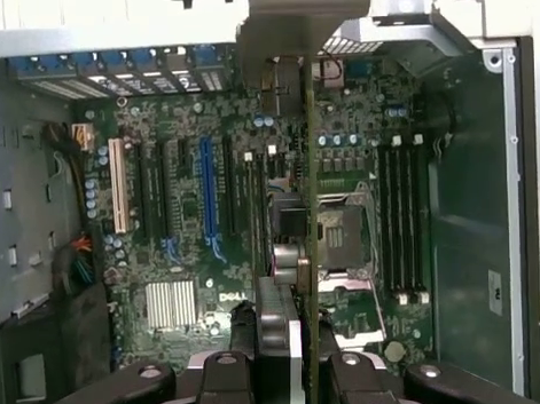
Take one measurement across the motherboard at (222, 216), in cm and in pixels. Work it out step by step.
Physical span ~ 31.8 cm
Edge pixels: (88, 220), (427, 210)
Span in the image = sqrt((427 - 88)**2 + (220 - 210)**2) = 339 px
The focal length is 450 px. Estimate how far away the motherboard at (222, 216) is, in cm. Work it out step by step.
Depth = focal length * physical span / span in the image = 450 * 31.8 / 339 = 42.2 cm
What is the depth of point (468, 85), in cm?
33.0
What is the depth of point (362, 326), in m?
0.43
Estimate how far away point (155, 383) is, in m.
0.09
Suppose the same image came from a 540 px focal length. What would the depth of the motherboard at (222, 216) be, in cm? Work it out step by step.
Depth = focal length * physical span / span in the image = 540 * 31.8 / 339 = 50.7 cm
